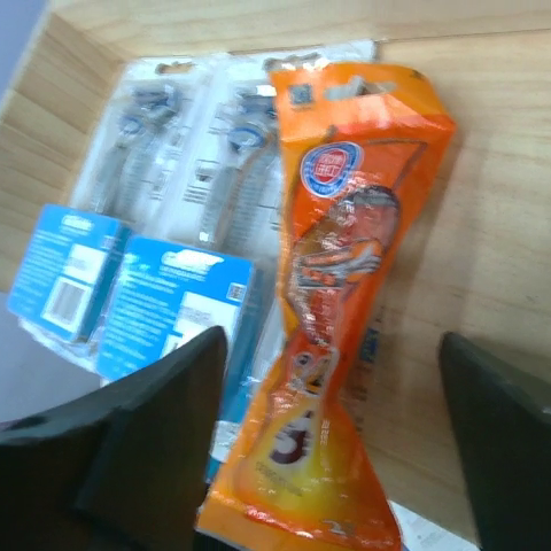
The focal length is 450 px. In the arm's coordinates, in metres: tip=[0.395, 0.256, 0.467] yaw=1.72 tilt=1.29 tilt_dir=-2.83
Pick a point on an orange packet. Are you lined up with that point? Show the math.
Orange packet: pixel (297, 487)
Going straight down, the gripper lands at: (338, 342)
Gap right in the image ~ -0.012 m
Gap up in the image ~ -0.046 m
Image right, in the arm's axes = (cos(yaw), sin(yaw)) = (cos(1.72), sin(1.72)) = (-0.149, 0.989)
Image up, in the arm's axes = (-sin(yaw), cos(yaw)) = (-0.989, -0.149)
Move = gap right * image right + gap up * image up = -0.012 * (-0.149, 0.989) + (-0.046) * (-0.989, -0.149) = (0.047, -0.005) m
New position = tip + move = (0.395, 0.256) + (0.047, -0.005) = (0.442, 0.251) m
Distance to move = sqrt(0.047**2 + (-0.005)**2) = 0.047 m
Lined up (within 0.02 m)? 0.047 >= 0.02, so no
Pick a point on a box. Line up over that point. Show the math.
Box: pixel (72, 257)
Going straight down, the gripper lands at: (338, 342)
Gap right in the image ~ -0.167 m
Gap up in the image ~ 0.068 m
Image right, in the arm's axes = (cos(yaw), sin(yaw)) = (cos(1.72), sin(1.72)) = (-0.149, 0.989)
Image up, in the arm's axes = (-sin(yaw), cos(yaw)) = (-0.989, -0.149)
Move = gap right * image right + gap up * image up = -0.167 * (-0.149, 0.989) + 0.068 * (-0.989, -0.149) = (-0.042, -0.175) m
New position = tip + move = (0.395, 0.256) + (-0.042, -0.175) = (0.353, 0.081) m
Distance to move = sqrt((-0.042)**2 + (-0.175)**2) = 0.180 m
Lined up before the move (within 0.02 m)? 0.180 >= 0.02, so no
